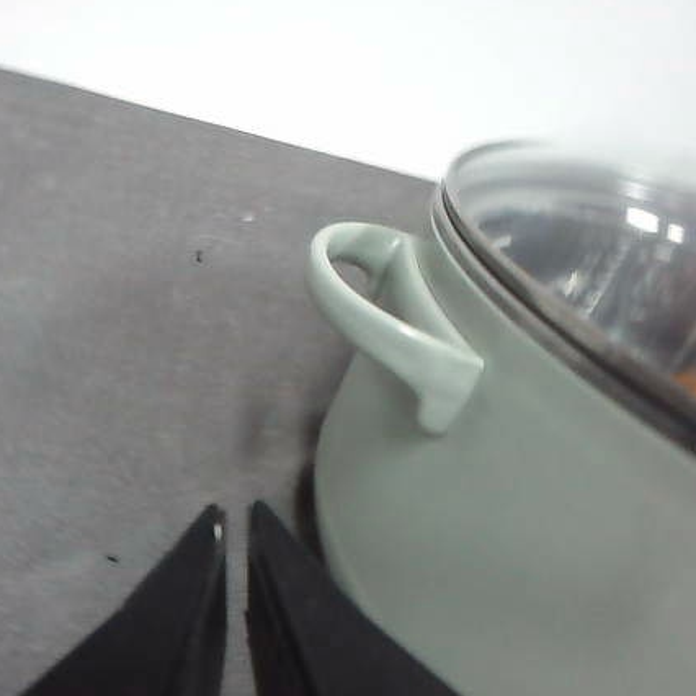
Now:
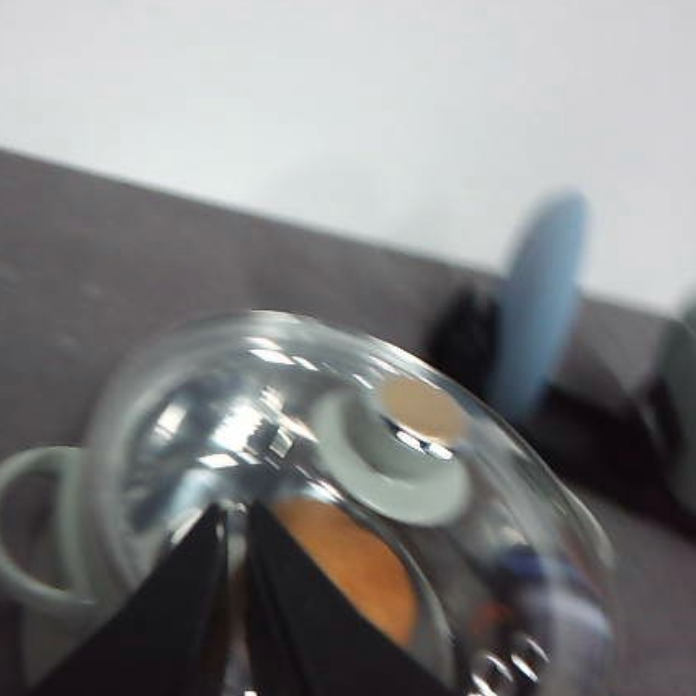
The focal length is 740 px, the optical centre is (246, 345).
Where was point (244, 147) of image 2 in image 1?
[485, 119]
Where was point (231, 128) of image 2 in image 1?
[472, 97]
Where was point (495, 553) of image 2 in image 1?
out of view
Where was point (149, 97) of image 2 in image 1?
[385, 65]
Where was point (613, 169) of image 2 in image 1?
out of view
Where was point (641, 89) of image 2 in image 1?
out of view
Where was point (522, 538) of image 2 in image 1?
out of view
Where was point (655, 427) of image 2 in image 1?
out of view
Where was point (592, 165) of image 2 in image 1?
out of view
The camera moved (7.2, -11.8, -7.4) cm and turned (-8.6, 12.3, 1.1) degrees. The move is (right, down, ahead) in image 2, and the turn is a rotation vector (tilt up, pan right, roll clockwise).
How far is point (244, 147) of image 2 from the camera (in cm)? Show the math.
Same point in image 1: (485, 119)
Lens distortion: small
With the camera's turn undone = (485, 119) rotated by (8.6, -12.3, -1.1) degrees = (322, 1)
Parallax in y = 1 − 147 = -146 px
Pixels from centre = 1 − 345 = -344 px
Depth = (focal length × move down − pixels from centre × move ahead) / parallax = (740 × (-11.8) − (-344) × (-7.4)) / (-146) = (-8732 − 2545.6) / (-146) = -11277.6 / (-146) = 77.2 cm
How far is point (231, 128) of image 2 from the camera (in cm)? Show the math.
Same point in image 1: (472, 97)
Lens distortion: small
With the camera's turn undone = (472, 97) rotated by (8.6, -12.3, -1.1) degrees = (309, -24)
Parallax in y = -24 − 128 = -152 px
Pixels from centre = -24 − 345 = -369 px
Depth = (focal length × move down − pixels from centre × move ahead) / parallax = (740 × (-11.8) − (-369) × (-7.4)) / (-152) = (-8732 − 2730.6) / (-152) = -11462.6 / (-152) = 75.4 cm
